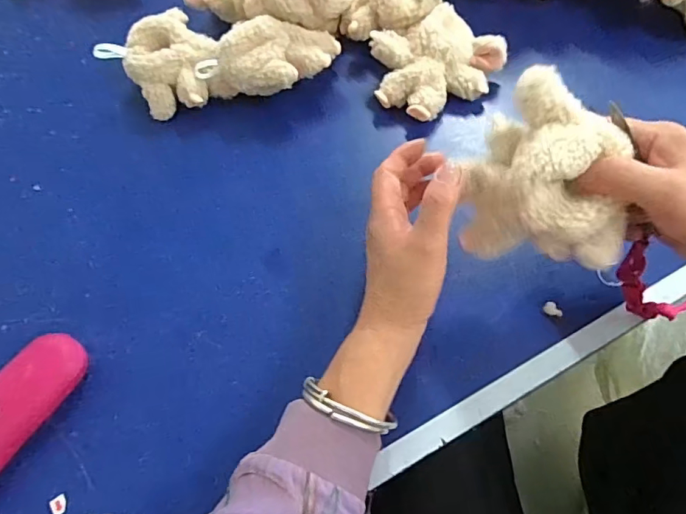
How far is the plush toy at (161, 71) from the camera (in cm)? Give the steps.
Endpoints: (132, 25), (206, 103)
True size ≈ 11.5 cm
Size in the image = √((206 − 132)² + (103 − 25)²) = 108 px
Focal length ≈ 480 px
Distance from the camera = focal length × true size / size in the image = 480 × 11.5 / 108 = 51.1 cm
